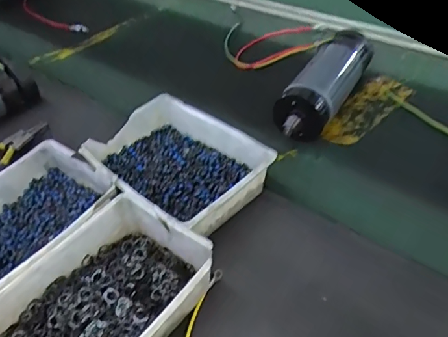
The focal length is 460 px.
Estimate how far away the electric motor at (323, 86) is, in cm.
64.2
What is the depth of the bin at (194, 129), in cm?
53.8
